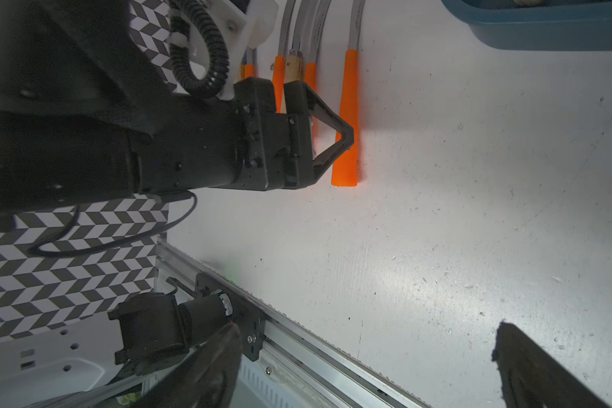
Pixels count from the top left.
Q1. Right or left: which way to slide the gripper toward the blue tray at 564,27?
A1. right

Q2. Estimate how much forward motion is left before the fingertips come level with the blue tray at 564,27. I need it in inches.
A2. 3.9 inches

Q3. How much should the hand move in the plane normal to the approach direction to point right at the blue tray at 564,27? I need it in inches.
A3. right: 4.5 inches, up: 3.9 inches

